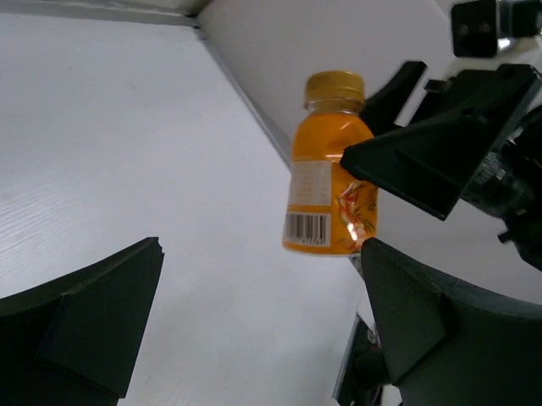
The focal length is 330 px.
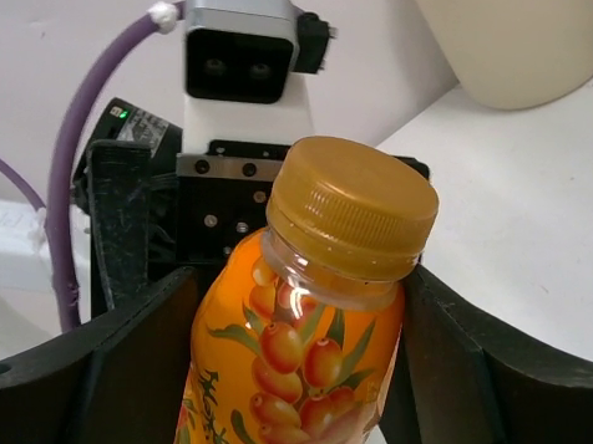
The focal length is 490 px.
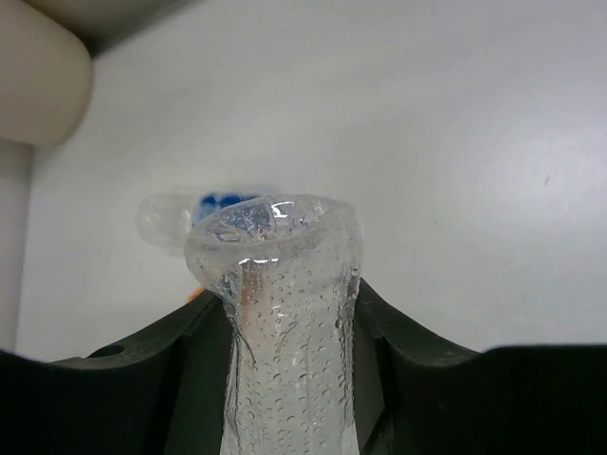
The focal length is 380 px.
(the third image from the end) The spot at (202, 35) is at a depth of 732 mm.
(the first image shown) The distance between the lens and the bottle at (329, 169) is 198 mm.
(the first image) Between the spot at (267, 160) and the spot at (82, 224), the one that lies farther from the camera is the spot at (267, 160).
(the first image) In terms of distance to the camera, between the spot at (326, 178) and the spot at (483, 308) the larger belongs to the spot at (326, 178).
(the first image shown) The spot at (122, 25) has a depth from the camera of 542 mm.
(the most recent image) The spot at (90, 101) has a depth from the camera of 626 mm.
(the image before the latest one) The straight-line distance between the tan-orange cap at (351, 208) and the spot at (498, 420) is 51 mm.
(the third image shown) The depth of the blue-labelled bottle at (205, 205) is 380 mm.
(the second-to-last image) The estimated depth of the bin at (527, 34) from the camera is 562 mm.
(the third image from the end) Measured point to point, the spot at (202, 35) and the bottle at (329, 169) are 671 mm apart.
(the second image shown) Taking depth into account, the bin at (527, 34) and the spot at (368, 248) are 570 mm apart.
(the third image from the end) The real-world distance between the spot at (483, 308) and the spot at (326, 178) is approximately 137 mm.
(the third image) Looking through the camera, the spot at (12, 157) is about 694 mm away.
